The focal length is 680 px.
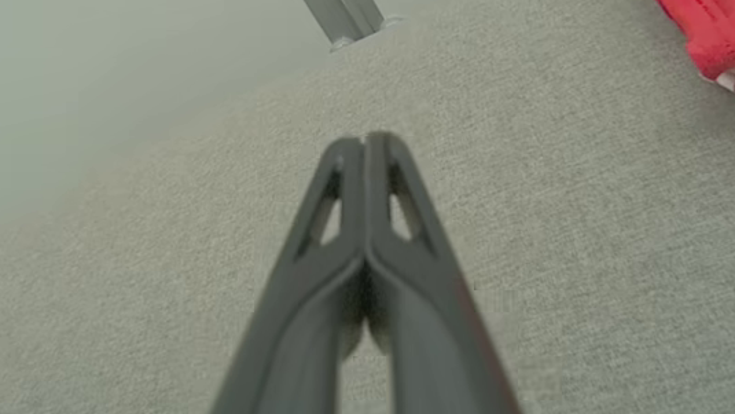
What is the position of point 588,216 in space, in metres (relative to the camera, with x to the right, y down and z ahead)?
(0.084, 0.003, 0.264)

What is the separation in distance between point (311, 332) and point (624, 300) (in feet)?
0.617

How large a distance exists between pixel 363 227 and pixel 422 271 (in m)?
0.011

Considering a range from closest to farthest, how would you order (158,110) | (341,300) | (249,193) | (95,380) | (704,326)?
(341,300)
(704,326)
(95,380)
(249,193)
(158,110)

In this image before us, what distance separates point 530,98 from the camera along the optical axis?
327 mm

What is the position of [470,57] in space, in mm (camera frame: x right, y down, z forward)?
(59, -86, 383)

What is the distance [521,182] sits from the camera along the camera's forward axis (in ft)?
0.961

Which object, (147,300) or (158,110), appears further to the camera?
(158,110)

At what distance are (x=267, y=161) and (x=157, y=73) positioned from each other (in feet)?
1.694

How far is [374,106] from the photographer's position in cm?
39.7

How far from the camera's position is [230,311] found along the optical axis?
329 mm

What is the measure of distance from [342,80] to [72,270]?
0.705 feet

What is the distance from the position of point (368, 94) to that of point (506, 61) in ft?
0.296

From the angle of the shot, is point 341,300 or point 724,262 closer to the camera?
point 341,300

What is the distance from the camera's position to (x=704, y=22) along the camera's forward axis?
0.853ft

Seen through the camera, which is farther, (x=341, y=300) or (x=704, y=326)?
(x=704, y=326)

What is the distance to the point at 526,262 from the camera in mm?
266

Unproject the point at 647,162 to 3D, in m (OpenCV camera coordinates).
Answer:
(0.109, -0.017, 0.268)

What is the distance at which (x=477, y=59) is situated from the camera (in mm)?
378

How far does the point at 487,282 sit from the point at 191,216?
207 millimetres

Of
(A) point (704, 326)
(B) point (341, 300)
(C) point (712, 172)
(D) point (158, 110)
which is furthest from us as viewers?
(D) point (158, 110)

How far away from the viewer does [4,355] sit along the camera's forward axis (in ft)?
1.345

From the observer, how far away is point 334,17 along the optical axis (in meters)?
0.795
